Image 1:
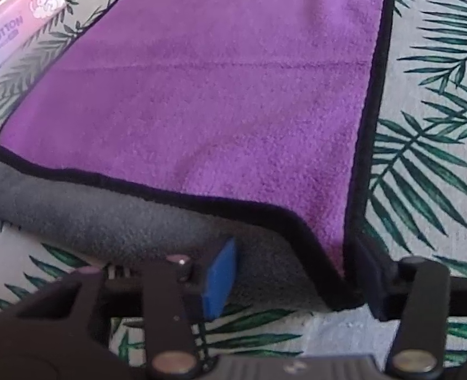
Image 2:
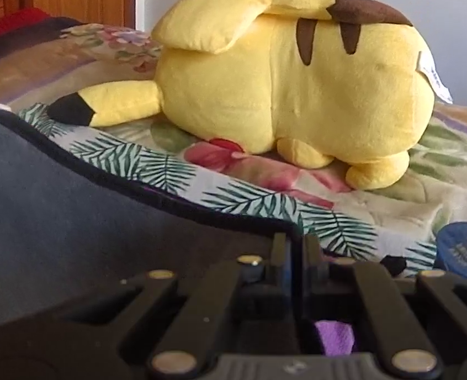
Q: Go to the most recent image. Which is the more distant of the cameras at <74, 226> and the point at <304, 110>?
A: The point at <304, 110>
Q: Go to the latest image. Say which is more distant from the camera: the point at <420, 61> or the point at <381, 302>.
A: The point at <420, 61>
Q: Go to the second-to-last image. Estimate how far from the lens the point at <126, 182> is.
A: 20.9cm
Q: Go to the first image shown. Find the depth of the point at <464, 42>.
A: 21.9cm
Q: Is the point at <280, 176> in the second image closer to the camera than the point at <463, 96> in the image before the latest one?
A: No
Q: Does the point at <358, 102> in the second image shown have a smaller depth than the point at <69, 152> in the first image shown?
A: No
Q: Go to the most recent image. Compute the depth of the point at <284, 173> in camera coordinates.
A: 49.4cm
